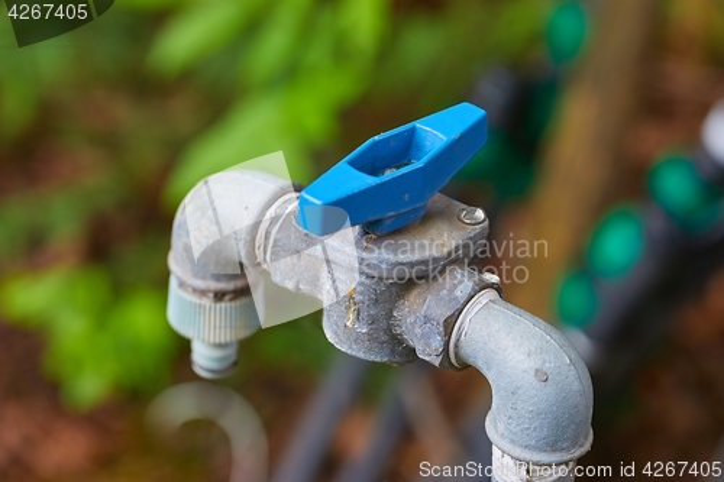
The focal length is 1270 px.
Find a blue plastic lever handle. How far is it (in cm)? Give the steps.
Position in the image: (393, 174)
Edges: (301, 226), (485, 119)
Apparent span = √((485 − 301)² + (226 − 119)²) = 213 px
Actual span ≈ 7.5 cm
Distance from the camera = focal length × actual span ÷ apparent span = 1270 × 7.5 ÷ 213 = 44.7 cm
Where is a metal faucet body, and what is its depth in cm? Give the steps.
Position in the image: (382, 287)
Edges: (191, 191), (591, 391)
Apparent span = √((591 − 191)² + (391 − 191)²) = 447 px
Actual span ≈ 16.1 cm
Distance from the camera = focal length × actual span ÷ apparent span = 1270 × 16.1 ÷ 447 = 45.7 cm
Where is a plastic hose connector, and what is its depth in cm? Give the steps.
Position in the image: (210, 316)
Edges: (167, 307), (258, 327)
Apparent span = √((258 − 167)² + (327 − 307)²) = 93 px
Actual span ≈ 3.9 cm
Distance from the camera = focal length × actual span ÷ apparent span = 1270 × 3.9 ÷ 93 = 53.3 cm
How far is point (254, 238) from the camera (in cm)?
48.9
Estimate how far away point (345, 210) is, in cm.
42.8
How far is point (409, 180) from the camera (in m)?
0.441
